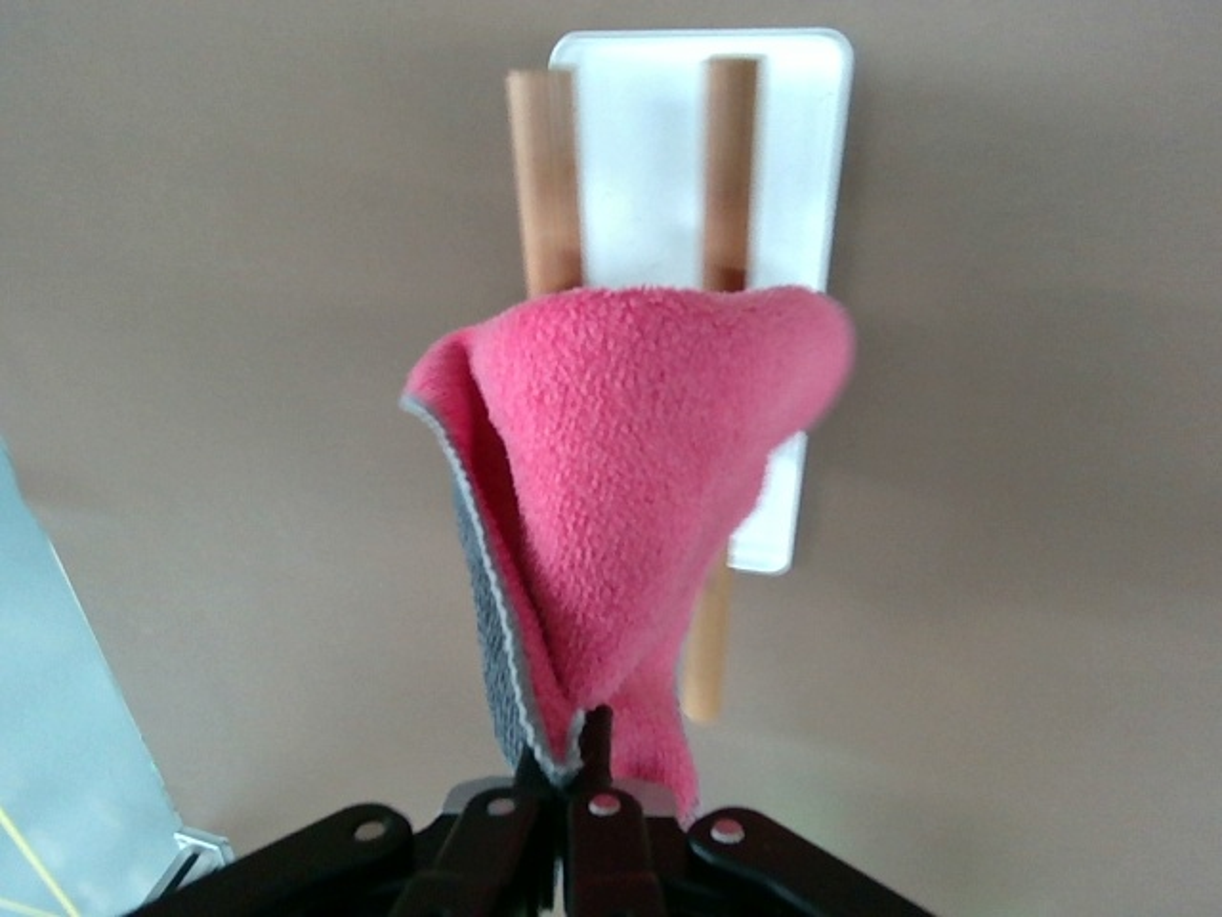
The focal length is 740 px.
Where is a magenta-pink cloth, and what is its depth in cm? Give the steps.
Pixel: (608, 421)
Endpoints: (500, 738), (659, 289)
Size in pixels = sqrt((659 - 500)^2 + (738 - 289)^2) = 476 px
Physical size: about 9.4 cm
Depth = focal length * physical size / size in pixels = 740 * 9.4 / 476 = 14.6 cm
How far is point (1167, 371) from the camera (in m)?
0.29
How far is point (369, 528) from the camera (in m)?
0.44
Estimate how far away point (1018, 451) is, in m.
0.32
